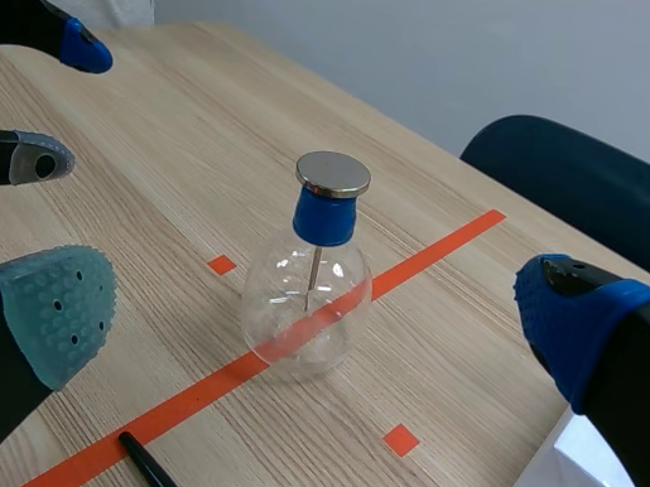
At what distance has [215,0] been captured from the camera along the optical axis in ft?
3.943

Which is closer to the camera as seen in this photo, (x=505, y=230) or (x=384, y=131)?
(x=505, y=230)

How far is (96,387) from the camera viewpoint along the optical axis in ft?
1.112

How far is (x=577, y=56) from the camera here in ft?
3.392

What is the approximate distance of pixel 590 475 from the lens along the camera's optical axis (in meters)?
0.252

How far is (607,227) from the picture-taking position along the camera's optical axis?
1.911ft

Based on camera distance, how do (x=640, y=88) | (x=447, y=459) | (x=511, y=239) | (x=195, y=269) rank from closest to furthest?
(x=447, y=459)
(x=195, y=269)
(x=511, y=239)
(x=640, y=88)

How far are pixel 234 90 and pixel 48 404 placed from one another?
51.7cm

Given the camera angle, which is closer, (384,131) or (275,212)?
(275,212)

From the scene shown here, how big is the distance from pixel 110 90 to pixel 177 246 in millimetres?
323

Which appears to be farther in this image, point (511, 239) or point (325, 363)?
point (511, 239)

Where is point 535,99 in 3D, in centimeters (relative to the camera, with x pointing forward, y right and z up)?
(111.7, 48.9, 33.6)

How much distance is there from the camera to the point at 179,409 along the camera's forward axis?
1.101 ft

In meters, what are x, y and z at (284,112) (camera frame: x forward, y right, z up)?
(0.699, -0.055, 0.182)

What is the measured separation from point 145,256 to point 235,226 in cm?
9.0

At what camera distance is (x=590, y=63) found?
103.6cm

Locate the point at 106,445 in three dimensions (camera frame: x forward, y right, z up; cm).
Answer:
(31.0, -13.5, -12.6)

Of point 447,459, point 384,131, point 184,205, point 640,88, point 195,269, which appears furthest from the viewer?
point 640,88

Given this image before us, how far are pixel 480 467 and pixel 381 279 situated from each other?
0.621ft

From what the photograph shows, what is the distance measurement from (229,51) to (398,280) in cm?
56.1

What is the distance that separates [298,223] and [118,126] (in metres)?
0.380

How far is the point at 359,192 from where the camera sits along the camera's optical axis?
29.6 cm

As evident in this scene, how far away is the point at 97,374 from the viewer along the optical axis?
34.8 cm
